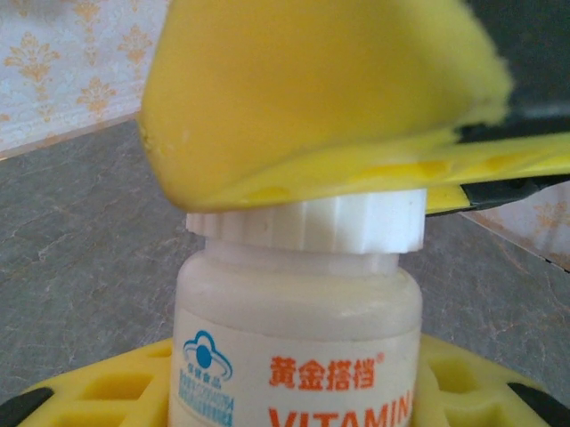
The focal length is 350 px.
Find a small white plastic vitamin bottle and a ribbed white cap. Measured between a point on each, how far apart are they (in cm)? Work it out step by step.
Small white plastic vitamin bottle: pixel (297, 318), depth ≈ 5.1 cm
Ribbed white cap: pixel (375, 222), depth ≈ 5.4 cm
Gap in the image plane ≈ 1.8 cm
Depth gap = 5.4 − 5.1 = 0.3 cm
Distance = √(gap in the image plane² + depth gap²) = √(1.8² + 0.3²) = 1.8 cm
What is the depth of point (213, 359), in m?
0.054
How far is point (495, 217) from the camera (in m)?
0.629
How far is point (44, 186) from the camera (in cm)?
39.2
